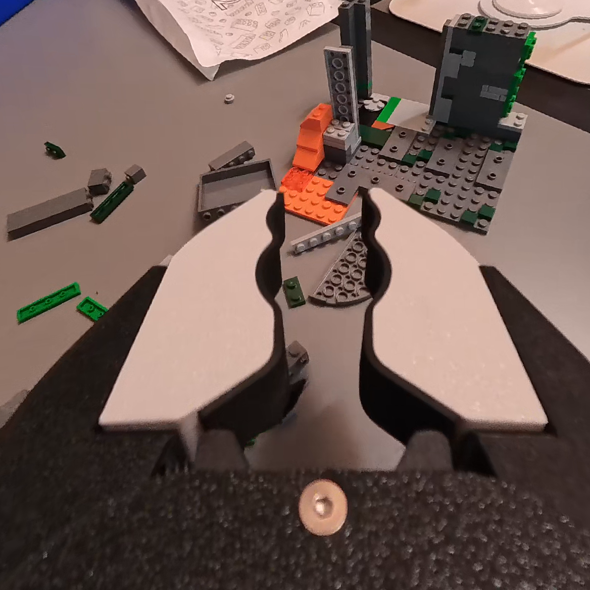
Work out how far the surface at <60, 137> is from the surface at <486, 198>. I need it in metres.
~0.319 m

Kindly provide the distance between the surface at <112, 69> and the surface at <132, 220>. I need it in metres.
~0.199 m

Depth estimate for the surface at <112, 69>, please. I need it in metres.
~0.359 m

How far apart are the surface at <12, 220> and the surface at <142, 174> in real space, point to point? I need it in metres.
~0.082 m

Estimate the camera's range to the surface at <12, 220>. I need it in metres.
~0.266 m

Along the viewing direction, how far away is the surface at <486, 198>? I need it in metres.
~0.232 m

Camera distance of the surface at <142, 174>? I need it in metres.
~0.278 m

